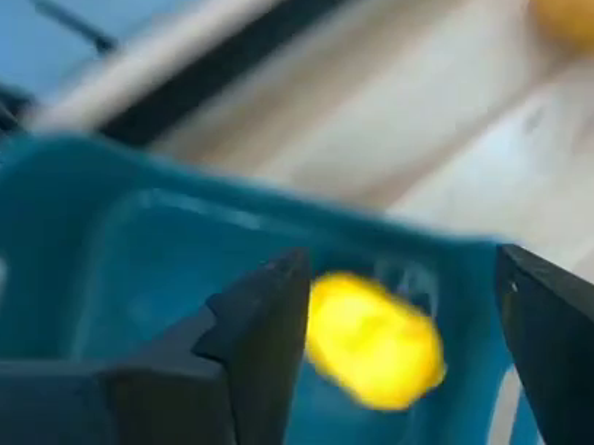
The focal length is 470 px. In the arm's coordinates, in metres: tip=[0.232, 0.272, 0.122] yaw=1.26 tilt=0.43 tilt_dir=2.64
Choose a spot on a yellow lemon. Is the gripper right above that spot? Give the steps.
Yellow lemon: pixel (369, 340)
Where the gripper would land: (364, 244)
Offset right in the picture ≈ 0.000 m
Offset up in the picture ≈ -0.038 m
Picture right, in the arm's axes = (cos(yaw), sin(yaw)) = (cos(1.26), sin(1.26)) = (0.306, 0.952)
Picture up, in the arm's axes = (-sin(yaw), cos(yaw)) = (-0.952, 0.306)
Move = offset right * picture right + offset up * picture up = 0.000 * (0.306, 0.952) + (-0.038) * (-0.952, 0.306) = (0.036, -0.012) m
Goal = tip + move = (0.232, 0.272) + (0.036, -0.012) = (0.268, 0.260) m
Length of the move = sqrt(0.036^2 + (-0.012)^2) = 0.038 m
Lined up (within 0.02 m)? 0.038 >= 0.02, so no
